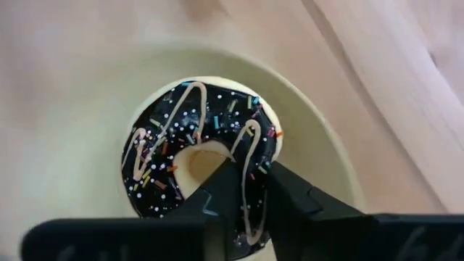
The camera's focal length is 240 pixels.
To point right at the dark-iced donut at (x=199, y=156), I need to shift 2.4 cm to the left and 0.7 cm up.
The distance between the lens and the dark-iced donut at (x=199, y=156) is 10.5 cm.
